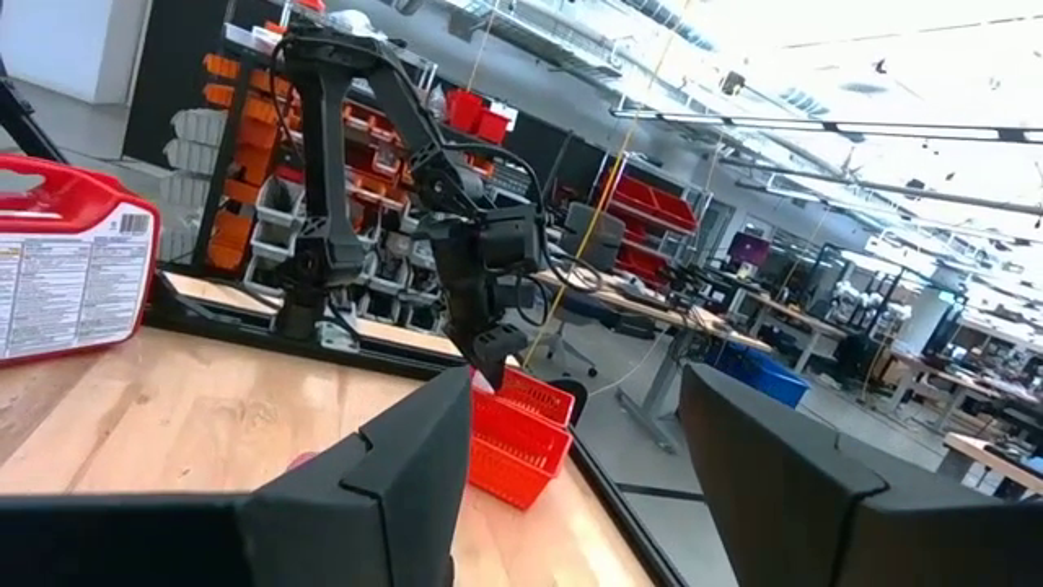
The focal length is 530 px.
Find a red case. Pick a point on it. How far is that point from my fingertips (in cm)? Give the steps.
Where the fingertips would meet: pixel (576, 389), depth ~ 10.9 cm
Red case: pixel (67, 268), depth ~ 47.2 cm
Ahead = object depth - fingertip depth = 47.2 - 10.9 = 36.3 cm
Right of the fingertips ~ -42.5 cm
Down from the fingertips ~ -4.7 cm
Distance = sqrt(ahead**2 + right**2 + down**2) = sqrt(36.3**2 + (-42.5)**2 + (-4.7)**2) = 56.1 cm
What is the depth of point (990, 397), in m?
4.129
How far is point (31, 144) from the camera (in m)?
0.531
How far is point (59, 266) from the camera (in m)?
0.466
